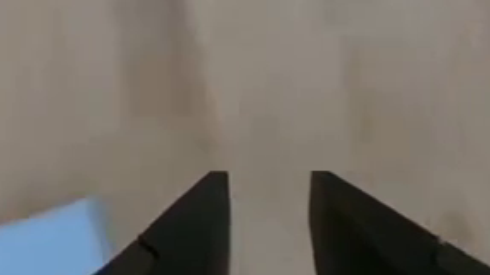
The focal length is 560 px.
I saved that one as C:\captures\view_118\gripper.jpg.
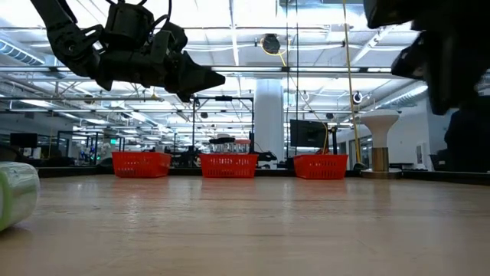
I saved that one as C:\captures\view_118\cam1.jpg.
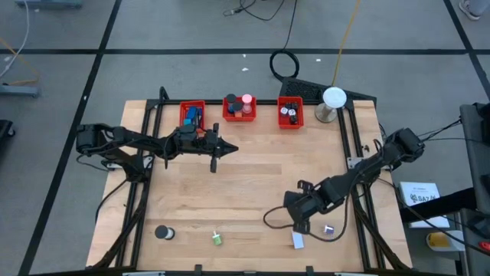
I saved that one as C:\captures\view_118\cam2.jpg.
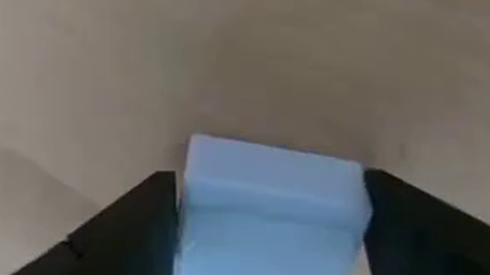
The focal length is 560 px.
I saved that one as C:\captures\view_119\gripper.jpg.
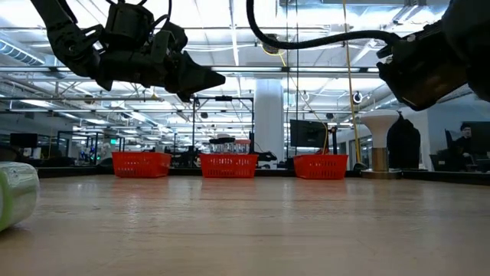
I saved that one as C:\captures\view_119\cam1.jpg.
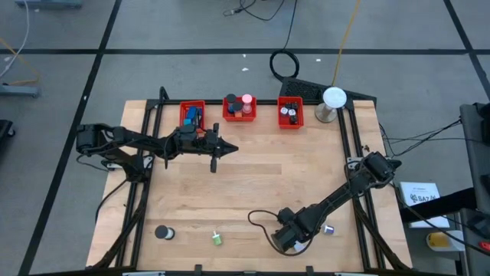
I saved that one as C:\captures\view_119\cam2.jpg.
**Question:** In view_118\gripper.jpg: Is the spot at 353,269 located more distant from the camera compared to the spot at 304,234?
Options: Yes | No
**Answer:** No

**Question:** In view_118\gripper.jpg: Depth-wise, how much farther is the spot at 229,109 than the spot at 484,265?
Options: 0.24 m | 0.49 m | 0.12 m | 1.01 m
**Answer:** 0.12 m

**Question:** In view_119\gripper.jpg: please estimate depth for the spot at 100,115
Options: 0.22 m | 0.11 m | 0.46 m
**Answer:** 0.11 m

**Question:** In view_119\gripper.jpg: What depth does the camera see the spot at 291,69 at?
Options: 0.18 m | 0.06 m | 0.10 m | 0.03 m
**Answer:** 0.10 m

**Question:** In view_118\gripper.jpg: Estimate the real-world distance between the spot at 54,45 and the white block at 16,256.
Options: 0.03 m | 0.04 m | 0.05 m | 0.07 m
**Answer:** 0.07 m

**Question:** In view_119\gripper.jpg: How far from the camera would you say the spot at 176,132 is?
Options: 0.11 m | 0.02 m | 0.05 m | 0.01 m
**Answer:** 0.11 m

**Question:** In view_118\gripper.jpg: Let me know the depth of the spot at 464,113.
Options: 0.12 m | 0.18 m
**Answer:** 0.18 m

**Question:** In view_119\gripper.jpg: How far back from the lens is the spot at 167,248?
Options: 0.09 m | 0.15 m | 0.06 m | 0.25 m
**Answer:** 0.09 m

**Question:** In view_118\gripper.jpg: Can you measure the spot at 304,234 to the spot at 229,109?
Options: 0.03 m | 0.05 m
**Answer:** 0.05 m

